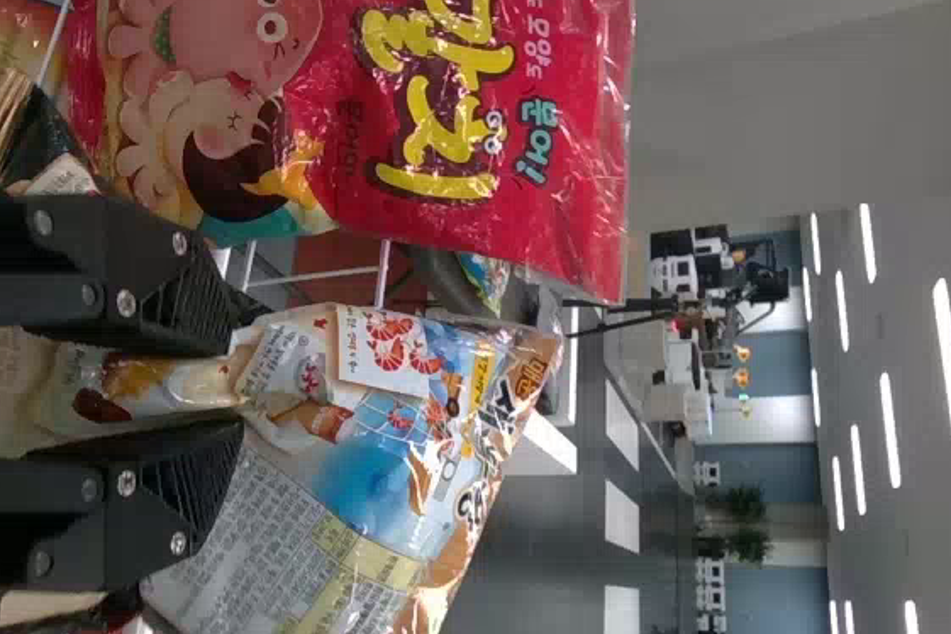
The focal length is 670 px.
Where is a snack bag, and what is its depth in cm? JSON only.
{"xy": [451, 117], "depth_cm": 23.6}
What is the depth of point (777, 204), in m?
2.001
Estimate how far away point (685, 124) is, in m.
1.755
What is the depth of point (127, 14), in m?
0.237
